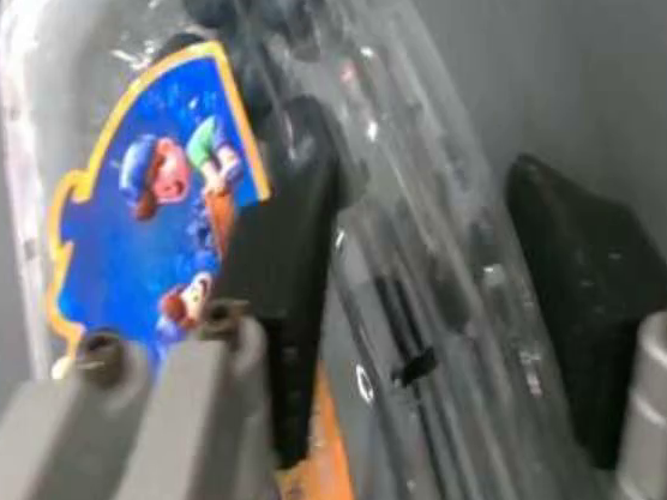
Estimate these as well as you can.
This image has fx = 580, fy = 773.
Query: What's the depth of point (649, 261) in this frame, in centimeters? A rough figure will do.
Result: I'd say 10 cm.
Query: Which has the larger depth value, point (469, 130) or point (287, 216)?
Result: It's point (469, 130).
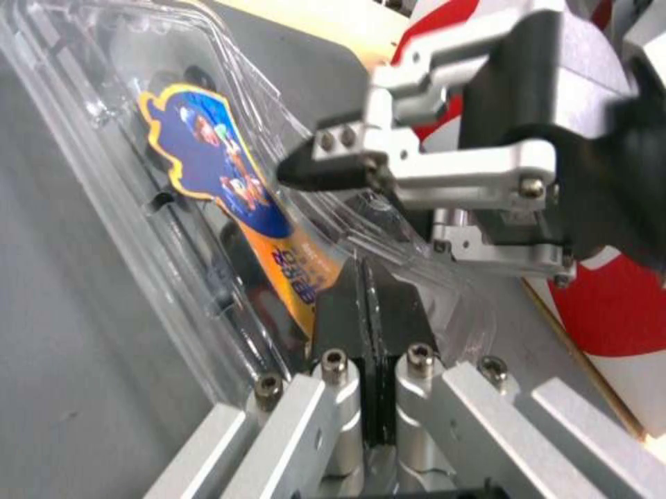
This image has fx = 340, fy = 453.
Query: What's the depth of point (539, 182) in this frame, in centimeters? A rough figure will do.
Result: I'd say 11 cm.
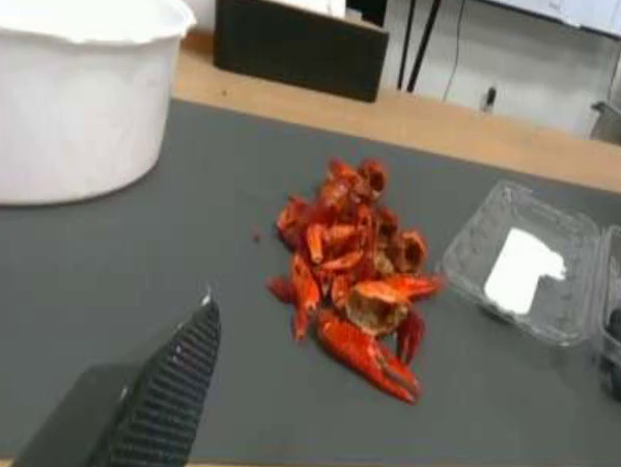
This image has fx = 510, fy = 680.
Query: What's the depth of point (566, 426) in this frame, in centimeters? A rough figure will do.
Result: I'd say 27 cm.
